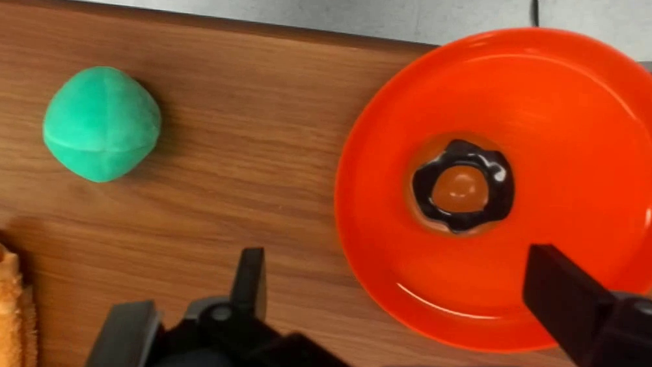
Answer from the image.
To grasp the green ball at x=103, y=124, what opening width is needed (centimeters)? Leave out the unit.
6.1
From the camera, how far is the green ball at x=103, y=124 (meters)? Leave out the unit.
0.251
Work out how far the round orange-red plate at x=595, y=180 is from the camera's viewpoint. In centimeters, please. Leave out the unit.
26.5
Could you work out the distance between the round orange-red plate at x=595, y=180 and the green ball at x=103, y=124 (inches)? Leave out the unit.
10.6
